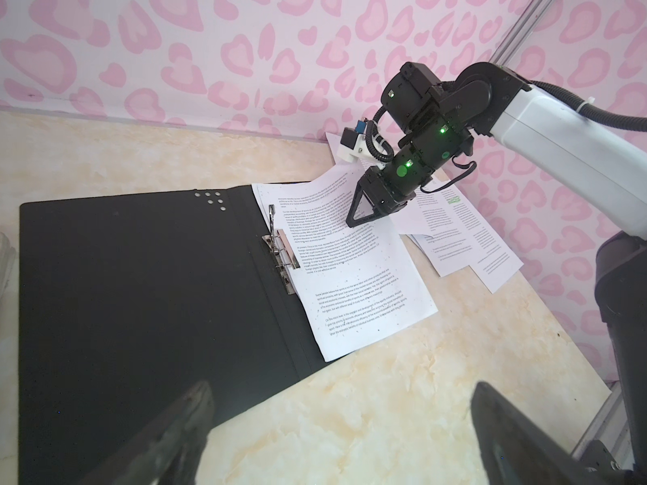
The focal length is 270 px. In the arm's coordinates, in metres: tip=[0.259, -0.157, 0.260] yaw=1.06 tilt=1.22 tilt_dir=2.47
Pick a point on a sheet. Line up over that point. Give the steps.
Sheet: pixel (364, 295)
Going straight down, the gripper lands at: (235, 463)
Error right in the picture ≈ 0.153 m
Error up in the picture ≈ 0.206 m
Picture right, in the arm's axes = (cos(yaw), sin(yaw)) = (cos(1.06), sin(1.06)) = (0.489, 0.872)
Picture up, in the arm's axes = (-sin(yaw), cos(yaw)) = (-0.872, 0.489)
Move = error right × picture right + error up × picture up = 0.153 × (0.489, 0.872) + 0.206 × (-0.872, 0.489) = (-0.105, 0.234) m
Goal = tip + move = (0.259, -0.157) + (-0.105, 0.234) = (0.154, 0.077) m
Length of the move = √((-0.105)² + 0.234²) = 0.256 m
Lined up before the move (within 0.02 m)? 0.256 ≥ 0.02, so no
